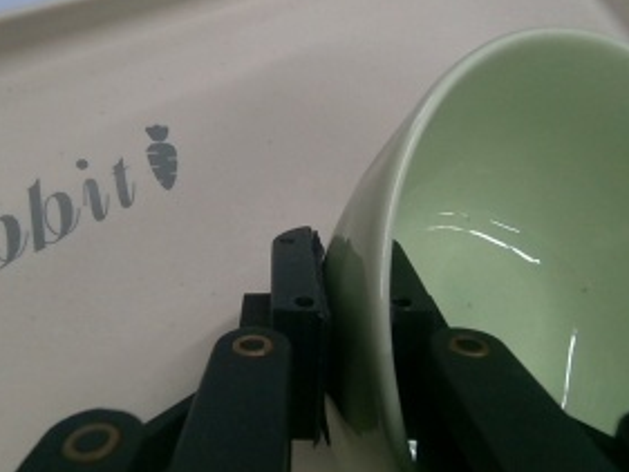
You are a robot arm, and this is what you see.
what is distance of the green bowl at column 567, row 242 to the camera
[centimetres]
13.2

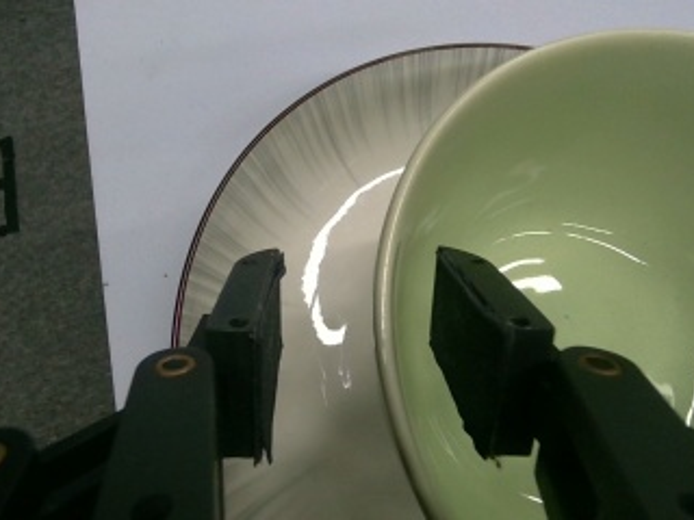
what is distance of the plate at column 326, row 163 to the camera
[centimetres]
14.8

